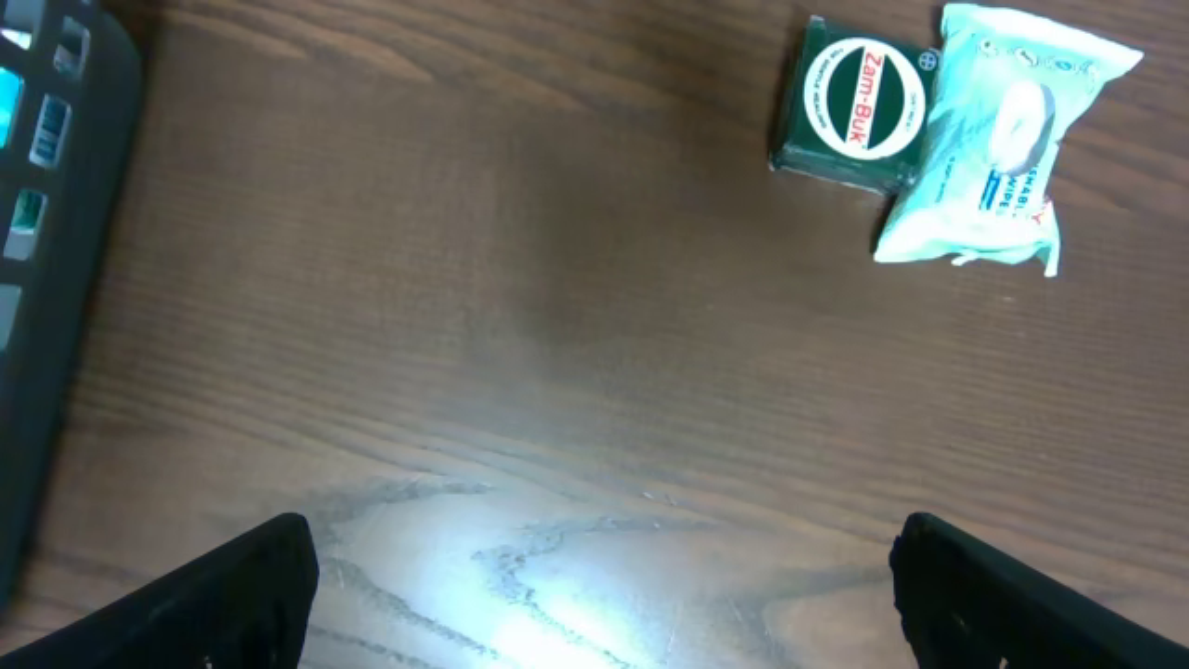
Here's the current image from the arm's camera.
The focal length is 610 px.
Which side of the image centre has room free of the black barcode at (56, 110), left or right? right
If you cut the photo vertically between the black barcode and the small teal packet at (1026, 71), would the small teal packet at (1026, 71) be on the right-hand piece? yes
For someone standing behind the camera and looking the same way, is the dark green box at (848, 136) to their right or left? right
